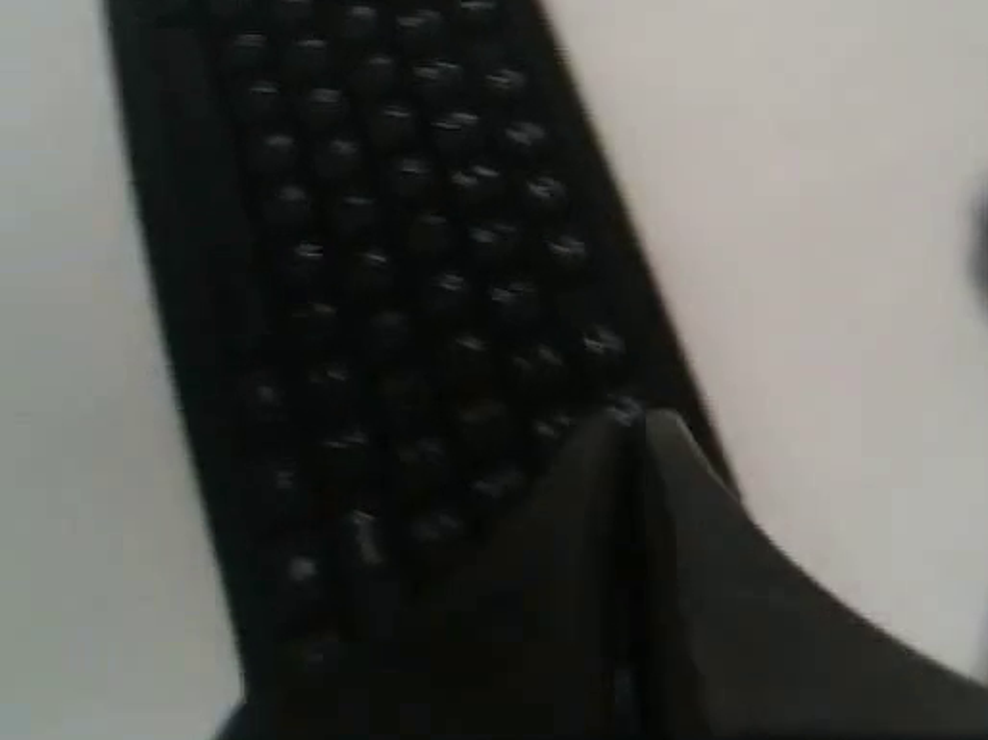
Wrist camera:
1. Tell me the distance from the viewpoint to the keyboard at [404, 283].
Looking through the camera, the keyboard is about 0.270 m away.
2. How far to the side of the end effector does the keyboard lie?
With respect to the gripper tips, the lateral displacement of the keyboard is 0.059 m to the left.
